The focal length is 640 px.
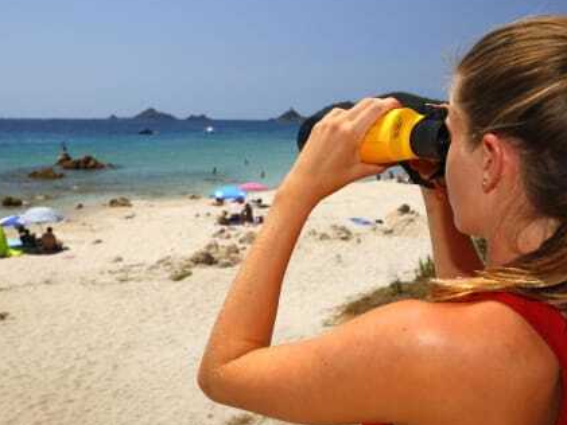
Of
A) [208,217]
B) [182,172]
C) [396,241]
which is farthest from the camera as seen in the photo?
[182,172]

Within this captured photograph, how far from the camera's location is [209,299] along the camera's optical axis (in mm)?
13758

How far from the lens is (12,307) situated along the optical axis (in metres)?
14.0

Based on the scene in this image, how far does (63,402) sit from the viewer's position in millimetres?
9191

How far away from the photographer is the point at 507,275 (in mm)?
1270

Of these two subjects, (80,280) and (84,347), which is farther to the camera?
(80,280)

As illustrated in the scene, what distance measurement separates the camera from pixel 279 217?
157 cm

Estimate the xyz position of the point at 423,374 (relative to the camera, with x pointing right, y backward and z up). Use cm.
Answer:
(25, -114, -29)

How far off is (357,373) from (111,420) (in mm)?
8022

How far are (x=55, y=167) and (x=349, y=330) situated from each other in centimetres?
5248

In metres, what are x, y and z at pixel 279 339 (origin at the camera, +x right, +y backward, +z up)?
(-0.06, -10.25, -2.03)

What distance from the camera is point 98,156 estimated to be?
66243 mm

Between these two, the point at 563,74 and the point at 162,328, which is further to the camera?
the point at 162,328

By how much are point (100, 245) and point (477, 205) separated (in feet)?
67.4

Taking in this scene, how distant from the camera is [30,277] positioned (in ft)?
54.4

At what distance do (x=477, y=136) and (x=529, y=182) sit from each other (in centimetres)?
15

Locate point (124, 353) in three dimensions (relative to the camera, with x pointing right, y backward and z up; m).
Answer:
(-2.69, -10.99, -2.39)

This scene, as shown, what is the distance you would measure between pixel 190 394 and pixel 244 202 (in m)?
18.5

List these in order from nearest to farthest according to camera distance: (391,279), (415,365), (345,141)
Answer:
1. (415,365)
2. (345,141)
3. (391,279)

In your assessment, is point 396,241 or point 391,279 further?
point 396,241

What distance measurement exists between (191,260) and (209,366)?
15.8m

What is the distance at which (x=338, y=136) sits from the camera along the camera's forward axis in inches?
61.4

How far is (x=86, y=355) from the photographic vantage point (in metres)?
11.0
